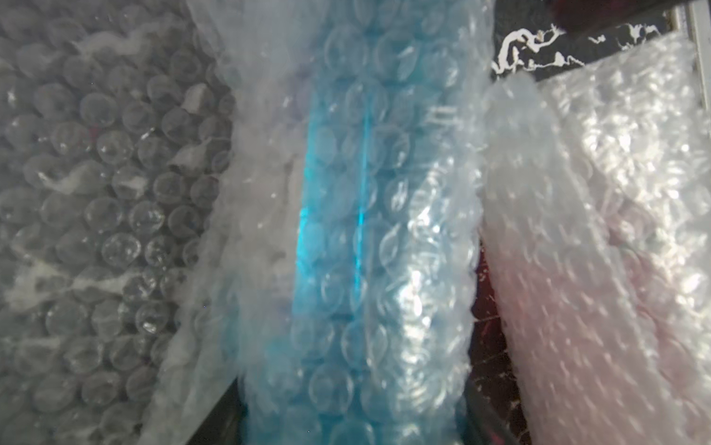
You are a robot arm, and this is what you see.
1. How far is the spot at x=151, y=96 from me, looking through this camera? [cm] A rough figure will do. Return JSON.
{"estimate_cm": 10}
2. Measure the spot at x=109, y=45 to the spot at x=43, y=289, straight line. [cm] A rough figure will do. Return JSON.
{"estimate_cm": 7}
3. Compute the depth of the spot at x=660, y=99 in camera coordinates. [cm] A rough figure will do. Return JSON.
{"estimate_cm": 9}
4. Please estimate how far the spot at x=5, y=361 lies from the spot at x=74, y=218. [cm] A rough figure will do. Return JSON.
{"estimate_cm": 4}
